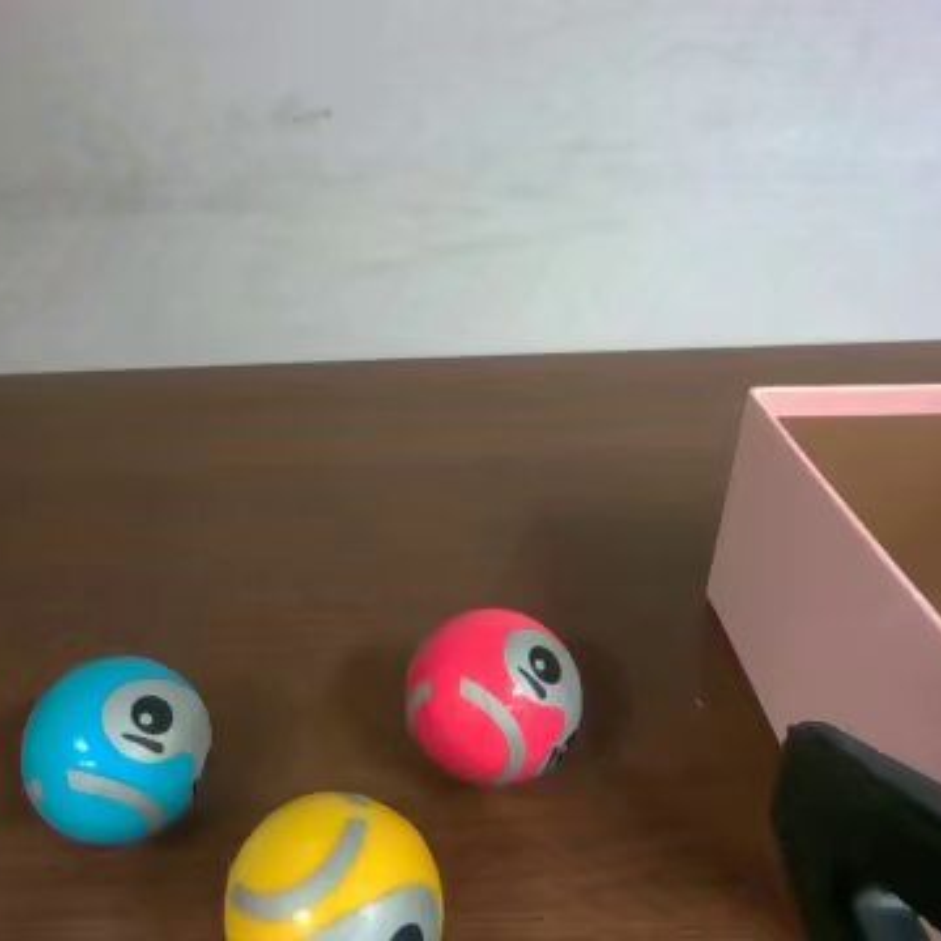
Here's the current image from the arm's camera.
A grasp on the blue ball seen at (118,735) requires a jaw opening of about 0.06 meters.
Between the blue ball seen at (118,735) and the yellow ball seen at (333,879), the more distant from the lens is the blue ball.
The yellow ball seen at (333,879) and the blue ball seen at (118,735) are 0.08 meters apart.
